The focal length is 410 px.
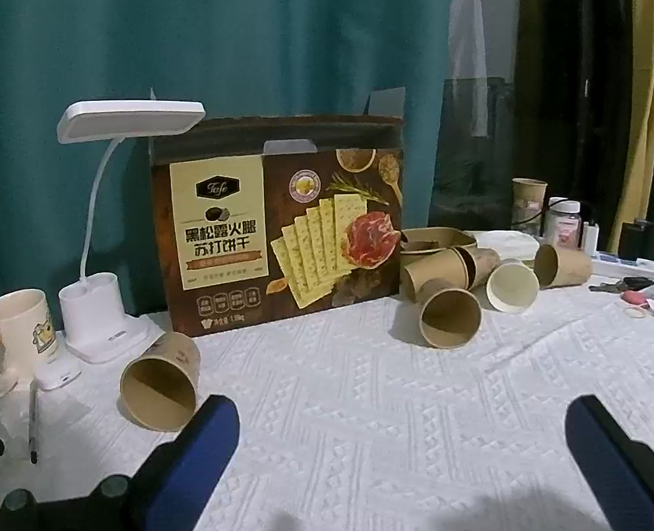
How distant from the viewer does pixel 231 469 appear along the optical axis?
0.291 metres

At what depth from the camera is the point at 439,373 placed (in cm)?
40.8

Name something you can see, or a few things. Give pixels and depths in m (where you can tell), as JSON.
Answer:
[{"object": "desk lamp", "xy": [93, 306], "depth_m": 0.450}, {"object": "cracker box", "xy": [284, 234], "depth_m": 0.505}, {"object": "white tablecloth", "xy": [406, 427], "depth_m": 0.334}, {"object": "cream mug", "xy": [15, 338]}]

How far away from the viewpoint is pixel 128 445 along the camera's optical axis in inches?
12.13

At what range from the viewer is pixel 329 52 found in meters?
0.581

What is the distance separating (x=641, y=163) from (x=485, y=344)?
2.980 ft

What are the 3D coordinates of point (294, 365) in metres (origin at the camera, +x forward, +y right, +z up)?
(0.437, -0.037, -0.108)

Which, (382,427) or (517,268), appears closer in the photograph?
(382,427)

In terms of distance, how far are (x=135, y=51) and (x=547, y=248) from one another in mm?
688

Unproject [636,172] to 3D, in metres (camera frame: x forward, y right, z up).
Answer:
(0.883, 0.861, 0.282)

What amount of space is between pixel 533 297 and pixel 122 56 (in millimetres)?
656

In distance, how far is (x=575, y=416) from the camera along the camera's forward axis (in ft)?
0.293

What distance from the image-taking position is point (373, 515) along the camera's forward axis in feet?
0.809

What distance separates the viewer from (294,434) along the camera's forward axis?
333 mm

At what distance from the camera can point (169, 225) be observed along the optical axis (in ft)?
1.466

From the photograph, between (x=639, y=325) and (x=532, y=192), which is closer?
(x=639, y=325)

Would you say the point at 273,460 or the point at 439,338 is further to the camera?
the point at 439,338

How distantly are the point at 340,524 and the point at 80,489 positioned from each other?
0.216 meters
